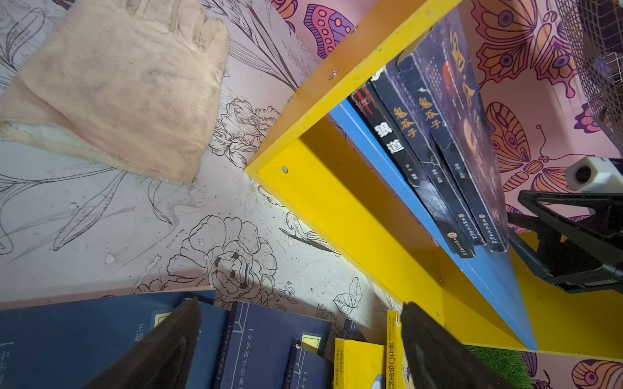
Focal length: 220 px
(1) Distance of the navy books at 266,344 from the gripper fingertips? Answer in a sentence.
Solution: The straight-line distance between the gripper tips and the navy books at 266,344 is 11.9 centimetres.
